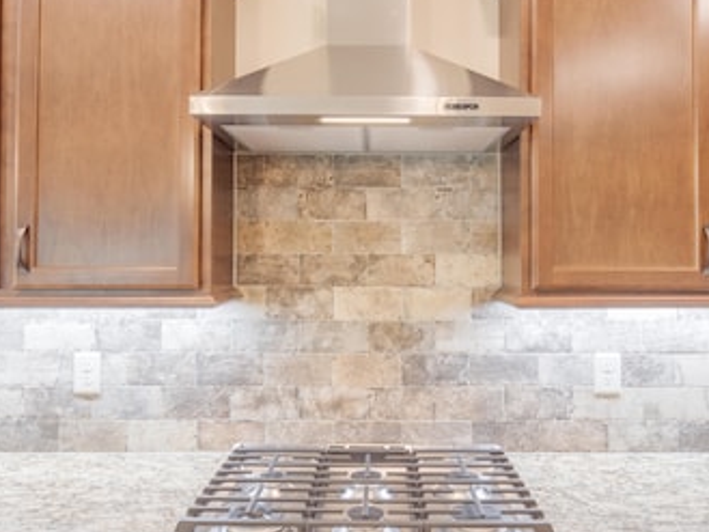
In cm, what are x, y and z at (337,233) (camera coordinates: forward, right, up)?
(240, -5, 9)

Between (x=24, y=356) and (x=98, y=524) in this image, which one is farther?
(x=24, y=356)

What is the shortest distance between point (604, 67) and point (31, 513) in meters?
1.70

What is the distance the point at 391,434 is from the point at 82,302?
0.94 metres

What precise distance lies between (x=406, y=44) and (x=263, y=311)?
2.79 ft

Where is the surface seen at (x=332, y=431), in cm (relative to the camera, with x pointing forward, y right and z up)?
(237, -6, -49)

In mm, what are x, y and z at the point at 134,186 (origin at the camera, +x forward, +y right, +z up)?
(2027, -541, 193)

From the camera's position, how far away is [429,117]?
6.27 feet

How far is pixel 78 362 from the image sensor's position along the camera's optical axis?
2380mm

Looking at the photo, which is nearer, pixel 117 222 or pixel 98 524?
pixel 98 524

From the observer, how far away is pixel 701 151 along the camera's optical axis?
200cm

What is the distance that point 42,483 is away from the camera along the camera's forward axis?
2.04m

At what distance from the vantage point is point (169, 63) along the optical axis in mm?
2051

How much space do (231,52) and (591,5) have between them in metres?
0.99

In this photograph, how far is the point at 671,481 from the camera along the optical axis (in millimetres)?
2031

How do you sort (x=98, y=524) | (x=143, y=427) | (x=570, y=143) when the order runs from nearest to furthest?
(x=98, y=524), (x=570, y=143), (x=143, y=427)

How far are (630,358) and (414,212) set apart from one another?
762mm

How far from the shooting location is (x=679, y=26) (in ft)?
6.65

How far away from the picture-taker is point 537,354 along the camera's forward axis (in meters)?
2.36

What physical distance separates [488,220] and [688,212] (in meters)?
0.58

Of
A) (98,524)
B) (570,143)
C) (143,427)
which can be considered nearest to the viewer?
(98,524)

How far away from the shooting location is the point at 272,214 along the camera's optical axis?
2.41 metres
